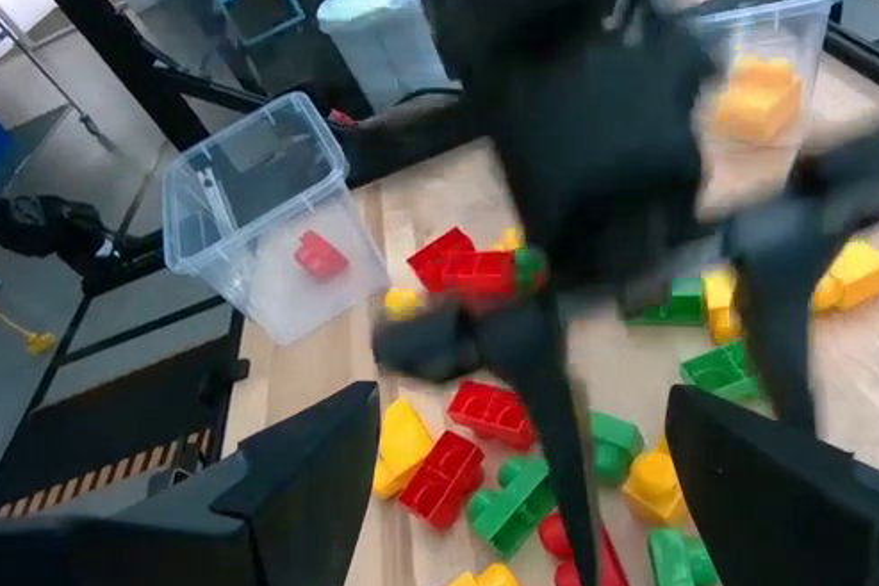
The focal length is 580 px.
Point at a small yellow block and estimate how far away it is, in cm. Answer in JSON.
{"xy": [407, 440], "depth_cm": 44.2}
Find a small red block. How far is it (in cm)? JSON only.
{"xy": [446, 480], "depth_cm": 40.4}
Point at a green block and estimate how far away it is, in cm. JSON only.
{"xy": [505, 512], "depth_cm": 37.7}
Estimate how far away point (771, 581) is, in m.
0.075
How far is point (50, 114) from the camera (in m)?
4.285
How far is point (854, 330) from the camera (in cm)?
41.1
